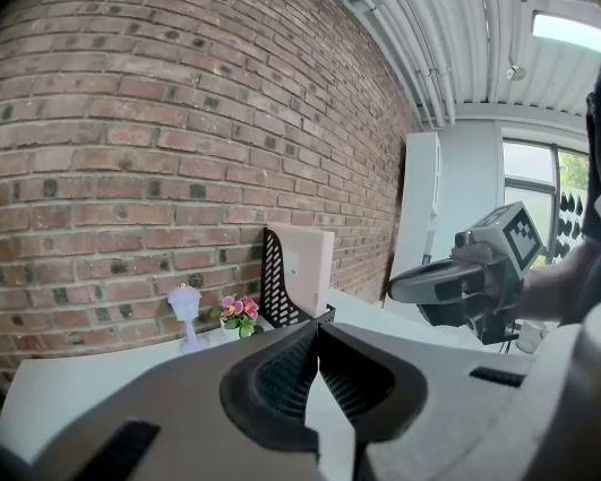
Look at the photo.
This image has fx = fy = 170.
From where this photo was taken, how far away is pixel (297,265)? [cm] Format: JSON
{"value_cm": 43.0}
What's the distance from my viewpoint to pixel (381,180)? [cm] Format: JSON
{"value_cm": 107.4}
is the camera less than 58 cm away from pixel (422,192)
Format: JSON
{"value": false}
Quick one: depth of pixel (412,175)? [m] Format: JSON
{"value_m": 1.188}
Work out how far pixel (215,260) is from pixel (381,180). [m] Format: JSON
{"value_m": 1.119}
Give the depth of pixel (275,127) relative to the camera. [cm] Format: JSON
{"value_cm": 48.9}
